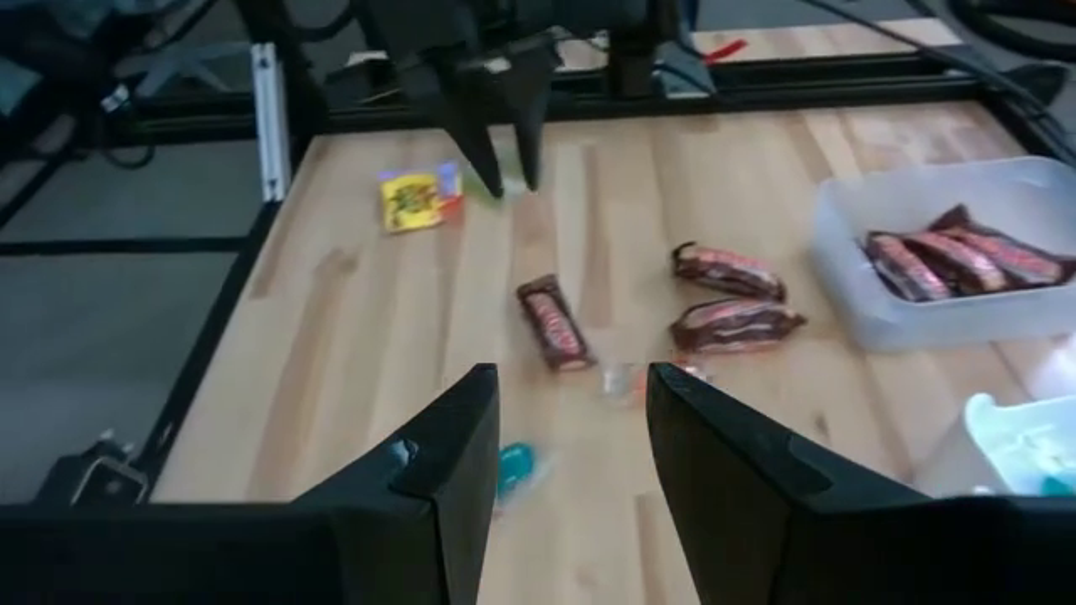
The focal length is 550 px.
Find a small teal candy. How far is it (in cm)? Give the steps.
Position in the image: (516, 454)
Opposite edges: (516, 444), (516, 488)
Apparent size = 488 - 444 = 44 px
True size ≈ 2.7 cm
Depth = focal length · true size / apparent size = 550 · 2.7 / 44 = 33.8 cm
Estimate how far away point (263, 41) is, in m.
0.54
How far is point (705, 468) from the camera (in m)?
0.08
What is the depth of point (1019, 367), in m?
0.38
